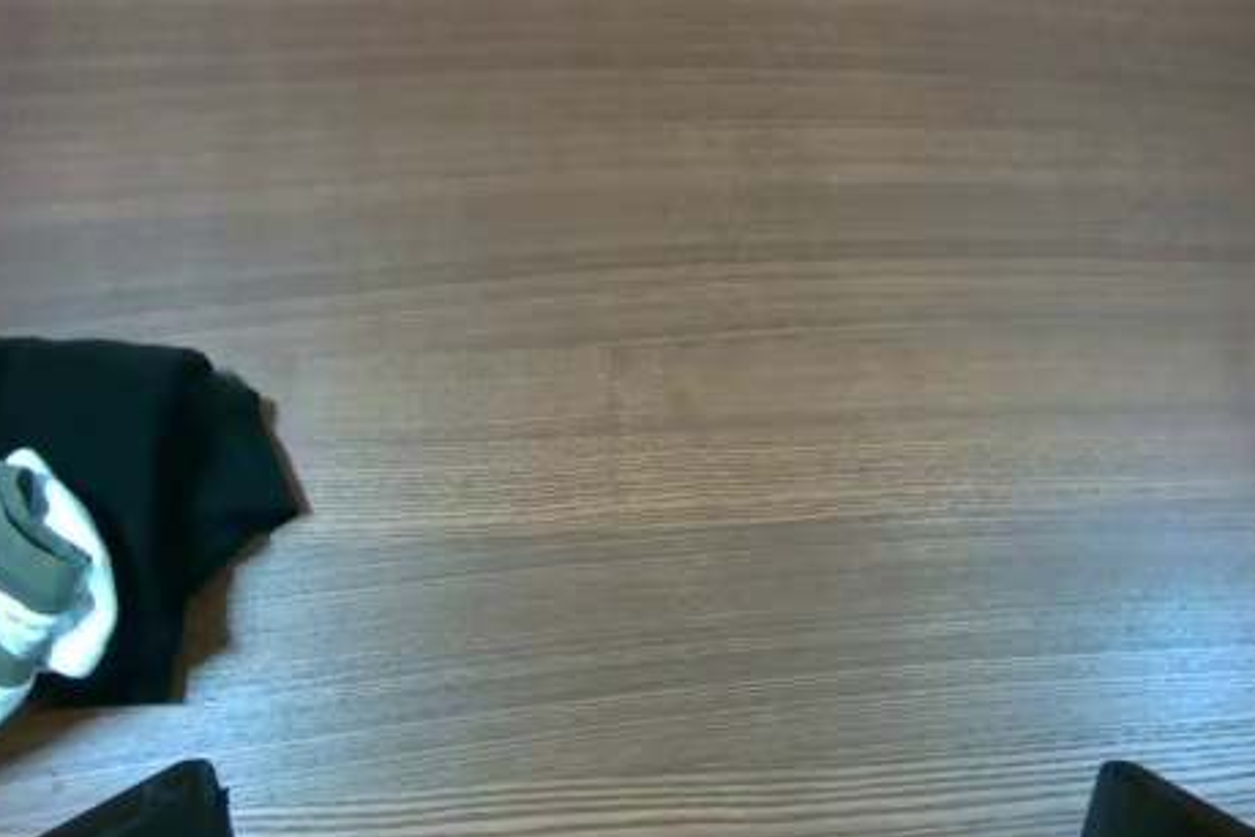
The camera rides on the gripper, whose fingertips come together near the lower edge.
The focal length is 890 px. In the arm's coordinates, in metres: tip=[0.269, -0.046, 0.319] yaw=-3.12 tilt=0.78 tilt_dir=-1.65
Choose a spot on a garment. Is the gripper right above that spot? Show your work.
Garment: at (137, 421)
Where the gripper would land: (585, 785)
Gap right in the image ≈ -0.199 m
Gap up in the image ≈ 0.146 m
Image right, in the arm's axes = (cos(yaw), sin(yaw)) = (cos(-3.12), sin(-3.12)) = (-1.000, -0.022)
Image up, in the arm's axes = (-sin(yaw), cos(yaw)) = (0.022, -1.000)
Move = gap right * image right + gap up * image up = -0.199 * (-1.000, -0.022) + 0.146 * (0.022, -1.000) = (0.202, -0.142) m
New position = tip + move = (0.269, -0.046) + (0.202, -0.142) = (0.471, -0.188) m
Length of the move = sqrt(0.202^2 + (-0.142)^2) = 0.247 m
Lined up (within 0.02 m)? 0.247 >= 0.02, so no
